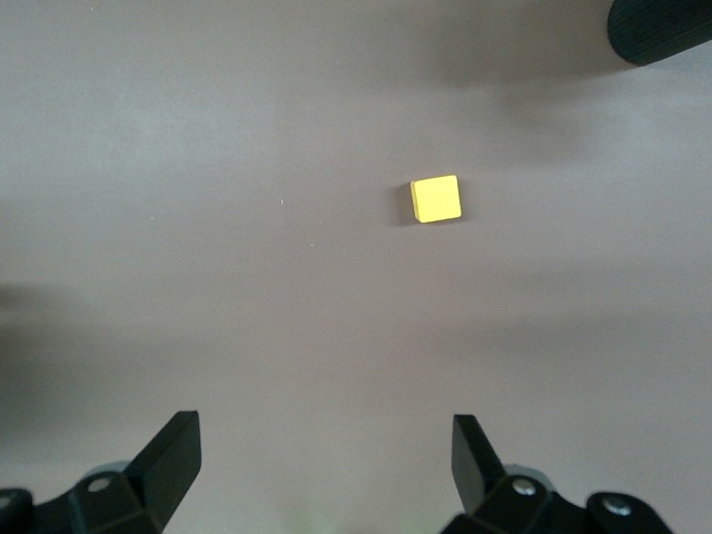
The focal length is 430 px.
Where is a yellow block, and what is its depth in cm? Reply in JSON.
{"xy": [436, 195], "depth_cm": 50.4}
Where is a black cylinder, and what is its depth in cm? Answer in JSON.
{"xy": [649, 30], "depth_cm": 45.1}
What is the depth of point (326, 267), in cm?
57.4
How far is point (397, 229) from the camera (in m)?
0.563
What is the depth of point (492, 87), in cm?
52.7
